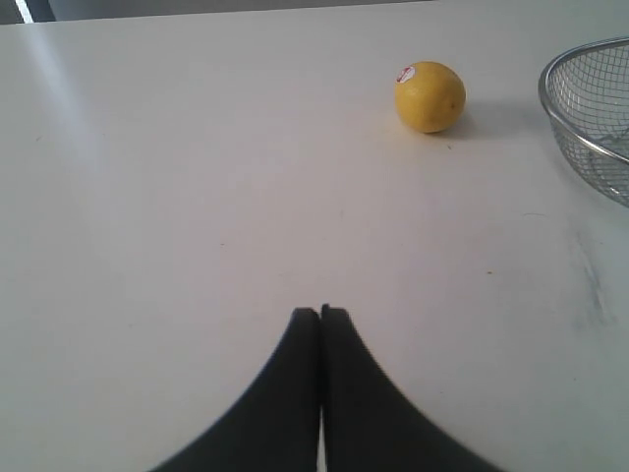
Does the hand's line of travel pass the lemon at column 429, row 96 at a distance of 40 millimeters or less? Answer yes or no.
No
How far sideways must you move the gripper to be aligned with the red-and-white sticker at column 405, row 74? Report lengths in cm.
Best guess: 7.4 centimeters to the right.
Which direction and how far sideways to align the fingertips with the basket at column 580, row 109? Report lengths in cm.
21.6 centimeters to the right to line up with the basket at column 580, row 109.
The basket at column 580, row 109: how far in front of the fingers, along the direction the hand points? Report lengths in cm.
I'd say 30.2 centimeters.
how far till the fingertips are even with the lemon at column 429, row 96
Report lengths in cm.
28.9 centimeters along the approach axis.
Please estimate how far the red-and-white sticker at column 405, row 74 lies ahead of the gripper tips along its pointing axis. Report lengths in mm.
313 millimeters in the pointing direction.
